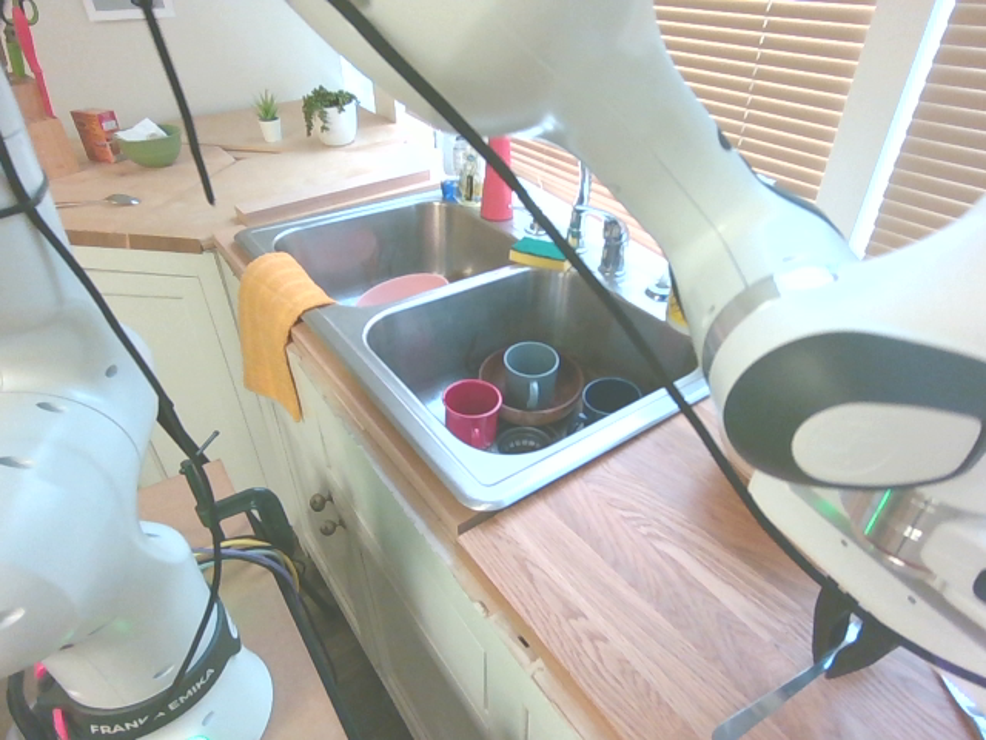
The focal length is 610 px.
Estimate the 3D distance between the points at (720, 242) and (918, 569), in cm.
20.5
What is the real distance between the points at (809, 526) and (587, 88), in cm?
32.4
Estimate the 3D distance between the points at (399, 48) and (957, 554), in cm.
33.0
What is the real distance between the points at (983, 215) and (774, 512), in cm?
24.3
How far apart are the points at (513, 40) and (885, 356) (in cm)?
17.9
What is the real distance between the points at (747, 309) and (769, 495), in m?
0.20
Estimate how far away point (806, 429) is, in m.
0.25
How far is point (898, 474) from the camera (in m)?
0.25
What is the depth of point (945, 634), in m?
0.33
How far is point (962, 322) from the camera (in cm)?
23.6
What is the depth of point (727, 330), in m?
0.28
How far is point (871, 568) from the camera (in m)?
0.37
